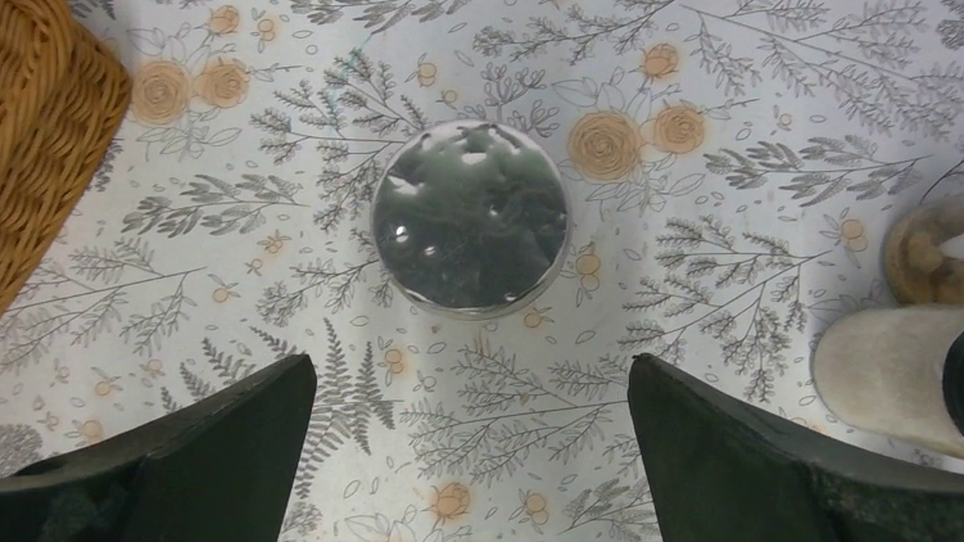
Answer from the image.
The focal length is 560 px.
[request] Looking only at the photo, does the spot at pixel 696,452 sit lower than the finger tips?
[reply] Yes.
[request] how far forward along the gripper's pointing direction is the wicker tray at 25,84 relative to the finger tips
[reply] 16.6 cm.
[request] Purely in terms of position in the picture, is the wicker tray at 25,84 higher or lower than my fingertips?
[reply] Higher.
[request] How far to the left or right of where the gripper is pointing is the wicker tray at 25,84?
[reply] 21.4 cm left.
